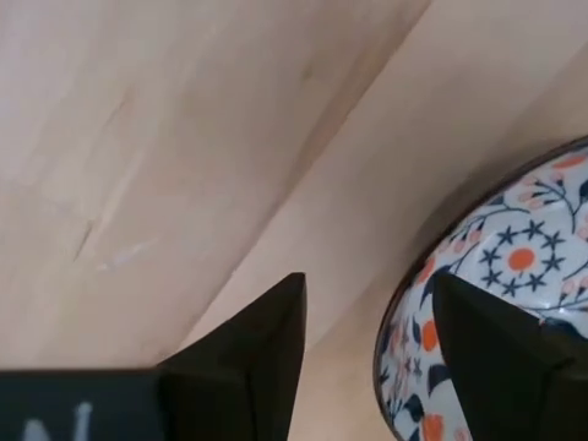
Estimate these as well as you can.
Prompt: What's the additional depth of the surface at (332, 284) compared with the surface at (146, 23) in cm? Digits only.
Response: 4

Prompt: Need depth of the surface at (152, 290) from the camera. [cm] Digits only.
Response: 15

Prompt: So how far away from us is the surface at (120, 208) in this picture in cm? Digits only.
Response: 14

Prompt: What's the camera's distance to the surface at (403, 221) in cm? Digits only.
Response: 14

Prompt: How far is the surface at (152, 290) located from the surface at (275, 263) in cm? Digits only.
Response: 5

